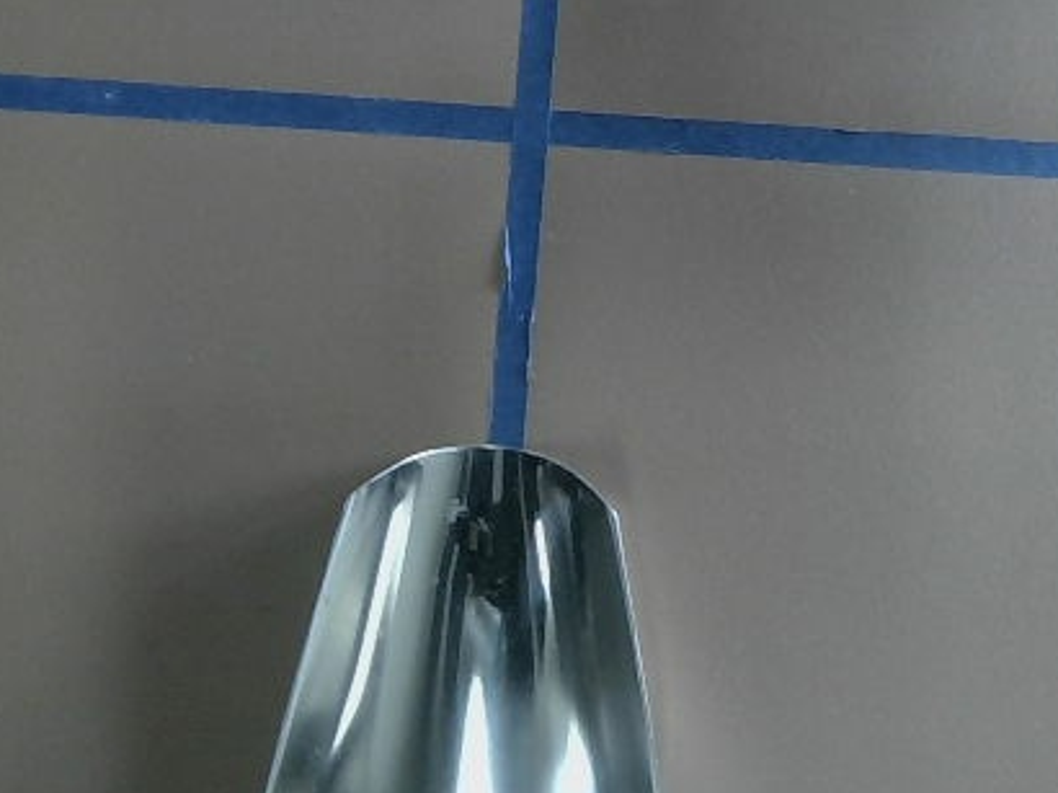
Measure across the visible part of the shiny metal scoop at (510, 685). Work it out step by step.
Physical span ≈ 8.8 cm
Endpoints: (295, 685), (641, 685)
Span in the image = 641 − 295 = 346 px
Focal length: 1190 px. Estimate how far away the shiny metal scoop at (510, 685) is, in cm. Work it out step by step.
Depth = focal length × physical span ÷ span in the image = 1190 × 8.8 ÷ 346 = 30.3 cm
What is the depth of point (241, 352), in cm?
33.1
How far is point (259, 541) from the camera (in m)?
0.33
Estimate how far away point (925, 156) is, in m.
0.33
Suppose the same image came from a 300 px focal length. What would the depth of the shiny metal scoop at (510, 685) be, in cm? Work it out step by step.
Depth = focal length × physical span ÷ span in the image = 300 × 8.8 ÷ 346 = 7.6 cm
